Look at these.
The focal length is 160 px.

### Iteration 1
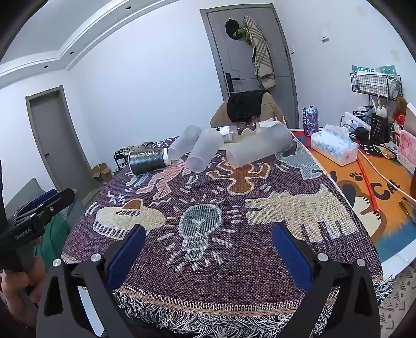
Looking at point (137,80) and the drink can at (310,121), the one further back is point (137,80).
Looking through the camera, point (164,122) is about 195.0 cm away.
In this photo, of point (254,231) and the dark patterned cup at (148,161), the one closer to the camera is point (254,231).

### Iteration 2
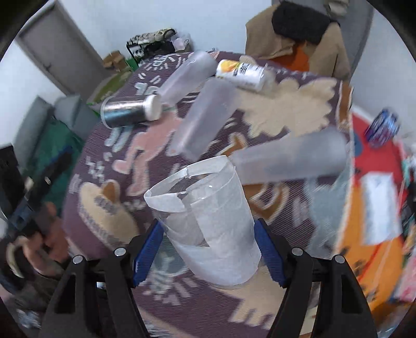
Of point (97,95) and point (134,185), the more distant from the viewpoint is point (97,95).
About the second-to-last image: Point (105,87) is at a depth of 169.3 cm.
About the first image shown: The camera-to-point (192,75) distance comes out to 159.4 cm.
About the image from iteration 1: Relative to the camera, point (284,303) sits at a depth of 12.6 cm.
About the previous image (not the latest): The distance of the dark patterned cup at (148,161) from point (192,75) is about 158.4 cm.
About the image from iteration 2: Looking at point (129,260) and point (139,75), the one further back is point (139,75).
